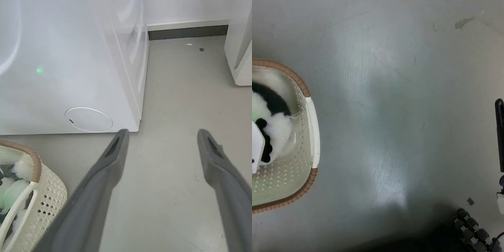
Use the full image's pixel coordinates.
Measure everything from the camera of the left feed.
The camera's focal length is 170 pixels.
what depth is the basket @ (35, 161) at 34.2 cm
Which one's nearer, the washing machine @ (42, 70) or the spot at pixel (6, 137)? the washing machine @ (42, 70)
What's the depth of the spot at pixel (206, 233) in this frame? 32.6 cm
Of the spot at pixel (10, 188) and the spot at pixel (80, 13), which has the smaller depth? the spot at pixel (80, 13)
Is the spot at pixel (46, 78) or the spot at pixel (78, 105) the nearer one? the spot at pixel (46, 78)
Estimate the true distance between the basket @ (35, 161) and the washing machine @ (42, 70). 16.3 cm
